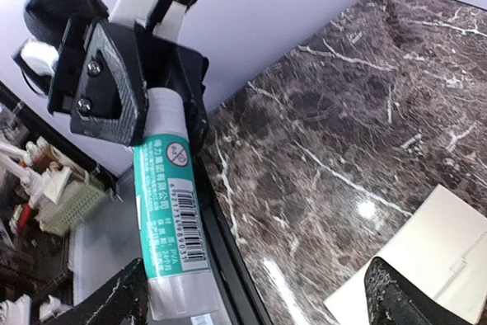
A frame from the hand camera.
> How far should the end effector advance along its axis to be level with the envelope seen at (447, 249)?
119 millimetres
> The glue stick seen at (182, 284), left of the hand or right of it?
left
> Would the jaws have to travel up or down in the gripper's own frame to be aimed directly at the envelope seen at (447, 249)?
down
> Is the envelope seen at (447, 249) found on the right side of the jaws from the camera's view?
yes
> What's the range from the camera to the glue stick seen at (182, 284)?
75 millimetres
